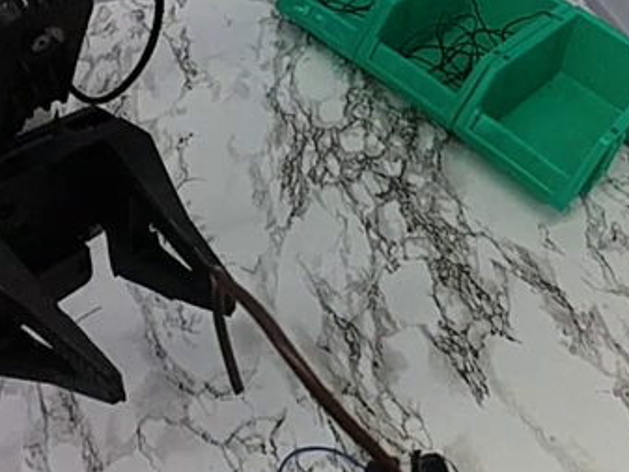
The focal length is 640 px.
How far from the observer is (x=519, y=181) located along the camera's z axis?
532 mm

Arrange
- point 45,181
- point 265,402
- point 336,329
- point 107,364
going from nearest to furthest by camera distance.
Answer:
point 107,364
point 45,181
point 265,402
point 336,329

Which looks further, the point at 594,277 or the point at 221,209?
the point at 221,209

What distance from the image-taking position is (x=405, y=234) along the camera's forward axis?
0.506 meters

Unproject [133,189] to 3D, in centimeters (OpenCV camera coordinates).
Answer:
(-7.1, -1.7, 24.6)

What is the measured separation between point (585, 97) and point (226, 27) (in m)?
0.383

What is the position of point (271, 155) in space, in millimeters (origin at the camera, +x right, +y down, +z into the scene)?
(-37, -69, 556)

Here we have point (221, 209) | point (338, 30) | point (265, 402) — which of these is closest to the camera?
point (265, 402)

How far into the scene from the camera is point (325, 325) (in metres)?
0.463

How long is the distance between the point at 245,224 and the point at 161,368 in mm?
135

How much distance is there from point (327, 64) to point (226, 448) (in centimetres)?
38.4

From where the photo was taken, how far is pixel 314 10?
2.000 ft

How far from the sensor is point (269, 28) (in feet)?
2.168

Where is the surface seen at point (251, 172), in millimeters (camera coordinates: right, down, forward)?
(-54, -53, 546)

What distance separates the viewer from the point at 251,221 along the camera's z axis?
0.517 m

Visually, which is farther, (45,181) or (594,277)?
(594,277)

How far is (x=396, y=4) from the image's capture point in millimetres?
556

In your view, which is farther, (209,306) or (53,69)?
(209,306)

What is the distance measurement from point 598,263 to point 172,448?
351mm

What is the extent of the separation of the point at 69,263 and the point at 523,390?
312 millimetres

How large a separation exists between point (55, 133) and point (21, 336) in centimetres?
8.2

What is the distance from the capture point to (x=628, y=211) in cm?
51.2

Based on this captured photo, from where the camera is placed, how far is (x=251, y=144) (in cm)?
56.4
